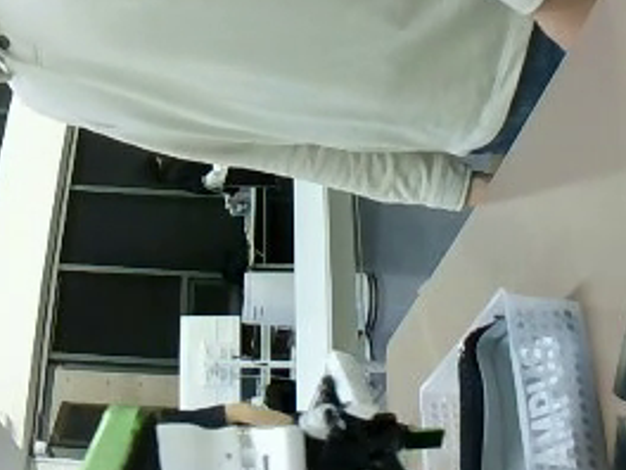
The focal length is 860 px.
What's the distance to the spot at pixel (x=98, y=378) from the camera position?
5.27 metres

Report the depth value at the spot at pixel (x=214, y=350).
4.30 metres

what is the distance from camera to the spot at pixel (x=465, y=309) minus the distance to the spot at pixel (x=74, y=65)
0.14 metres

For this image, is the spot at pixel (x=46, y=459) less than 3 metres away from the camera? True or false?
False

